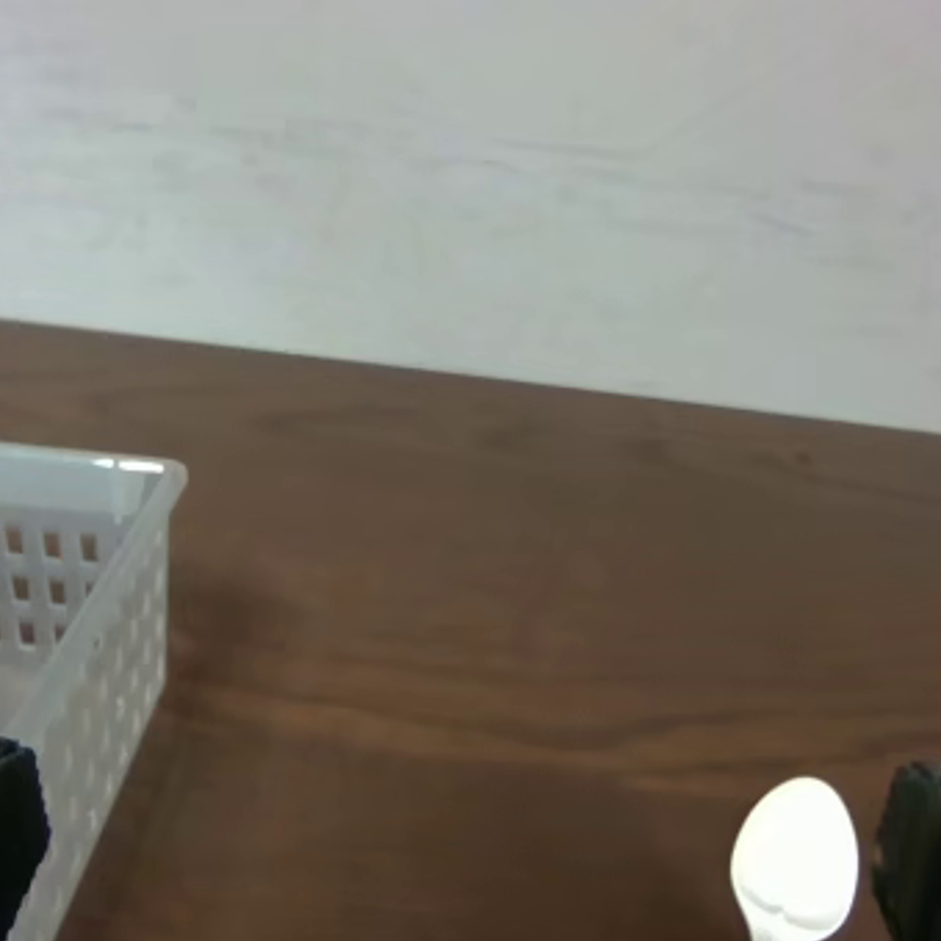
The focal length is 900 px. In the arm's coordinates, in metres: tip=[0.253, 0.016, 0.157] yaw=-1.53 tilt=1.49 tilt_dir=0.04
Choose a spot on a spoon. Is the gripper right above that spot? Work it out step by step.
Spoon: at (790, 873)
Going straight down, the gripper lands: below the image
Error right in the image: about 0.112 m
Error up in the image: about 0.122 m
Image right, in the arm's axes = (cos(yaw), sin(yaw)) = (cos(-1.53), sin(-1.53)) = (0.041, -0.999)
Image up, in the arm's axes = (-sin(yaw), cos(yaw)) = (0.999, 0.041)
Move = error right * image right + error up * image up = 0.112 * (0.041, -0.999) + 0.122 * (0.999, 0.041) = (0.126, -0.107) m
Target = tip + move = (0.253, 0.016) + (0.126, -0.107) = (0.379, -0.091) m
Length of the move = sqrt(0.126^2 + (-0.107)^2) = 0.165 m
Lined up (within 0.02 m)? 0.165 >= 0.02, so no
